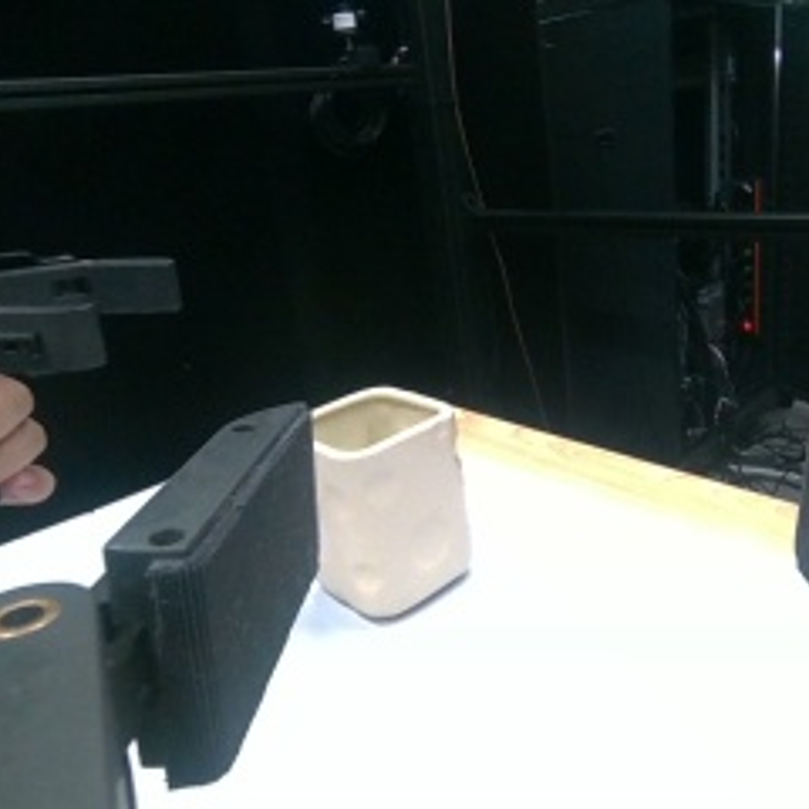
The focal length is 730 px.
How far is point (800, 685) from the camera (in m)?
0.338
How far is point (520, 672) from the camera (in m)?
0.366
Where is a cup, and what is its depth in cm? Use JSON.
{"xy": [389, 500], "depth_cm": 38.8}
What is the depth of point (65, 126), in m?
1.182
